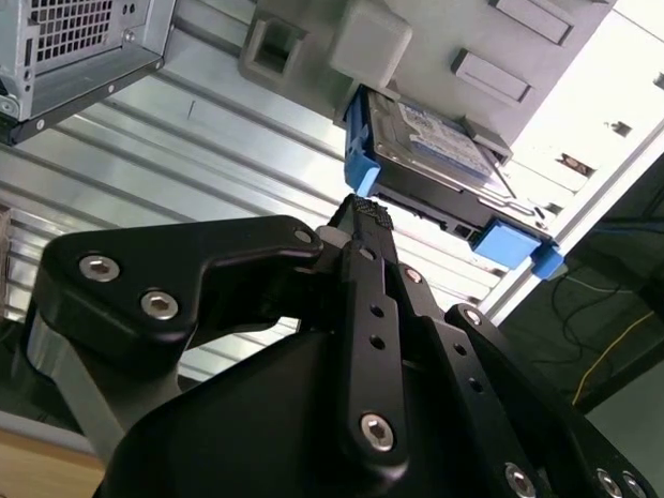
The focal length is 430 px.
In this image, the depth of the disk located at (x=433, y=140) is roughly twenty-five centimetres.
Out of the surface at (x=502, y=120) and the surface at (x=68, y=266), closest to the camera is the surface at (x=68, y=266).
The camera's distance to the surface at (x=538, y=420) comes out to nine centimetres.
Measured in 3D, the distance from the surface at (x=303, y=212) to the surface at (x=68, y=266) is thirty-two centimetres.
In the depth comparison of the surface at (x=303, y=212) and the surface at (x=325, y=298), the closer one is the surface at (x=325, y=298).
